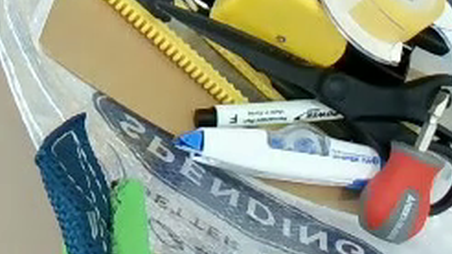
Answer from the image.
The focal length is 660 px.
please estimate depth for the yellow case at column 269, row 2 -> Roughly 20.3 centimetres.
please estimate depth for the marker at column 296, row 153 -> Roughly 22.2 centimetres.
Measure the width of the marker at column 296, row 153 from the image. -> Roughly 1.6 centimetres.
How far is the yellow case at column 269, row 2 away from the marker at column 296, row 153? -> Roughly 5.5 centimetres.
